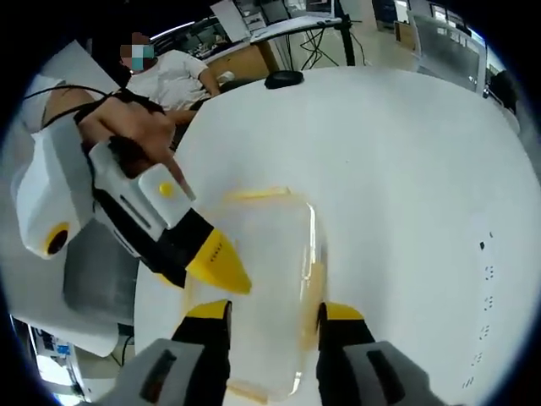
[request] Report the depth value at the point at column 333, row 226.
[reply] The camera is separated from the point at column 333, row 226 by 20 centimeters.
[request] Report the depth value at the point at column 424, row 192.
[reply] The camera is separated from the point at column 424, row 192 by 17 centimeters.
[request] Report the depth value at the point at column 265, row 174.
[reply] The camera is separated from the point at column 265, row 174 by 25 centimeters.
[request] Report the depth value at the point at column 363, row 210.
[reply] The camera is separated from the point at column 363, row 210 by 19 centimeters.
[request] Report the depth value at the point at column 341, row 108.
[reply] The camera is separated from the point at column 341, row 108 by 26 centimeters.
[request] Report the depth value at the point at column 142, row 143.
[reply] The camera is separated from the point at column 142, row 143 by 8 centimeters.
